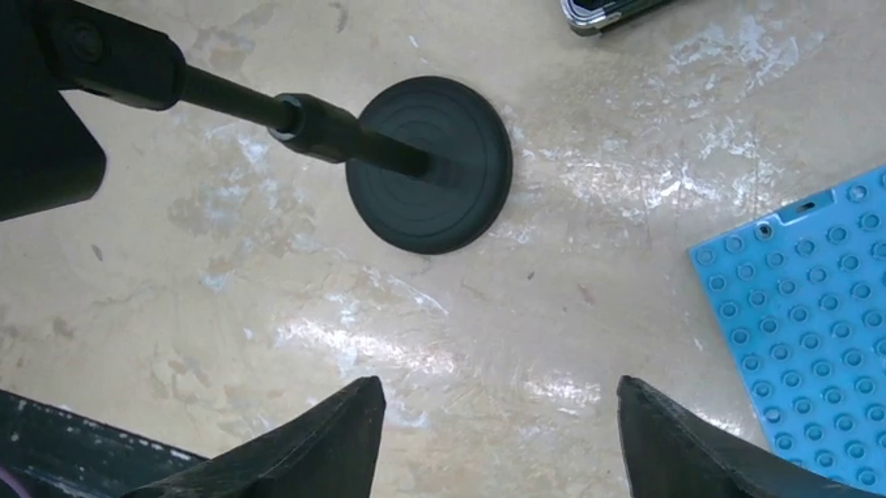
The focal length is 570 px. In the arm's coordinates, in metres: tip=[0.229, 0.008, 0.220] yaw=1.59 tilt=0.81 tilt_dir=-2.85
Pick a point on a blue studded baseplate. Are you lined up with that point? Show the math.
Blue studded baseplate: at (848, 281)
Spot straight below the gripper: (590, 350)
Offset right in the picture ≈ 0.138 m
Offset up in the picture ≈ 0.042 m
Picture right, in the arm's axes = (cos(yaw), sin(yaw)) = (cos(1.59), sin(1.59)) = (-0.019, 1.000)
Picture up, in the arm's axes = (-sin(yaw), cos(yaw)) = (-1.000, -0.019)
Move = offset right × picture right + offset up × picture up = 0.138 × (-0.019, 1.000) + 0.042 × (-1.000, -0.019) = (-0.045, 0.137) m
Goal = tip + move = (0.229, 0.008) + (-0.045, 0.137) = (0.184, 0.145) m
Distance to move = √((-0.045)² + 0.137²) = 0.144 m
Lined up (within 0.02 m)? 0.144 ≥ 0.02, so no
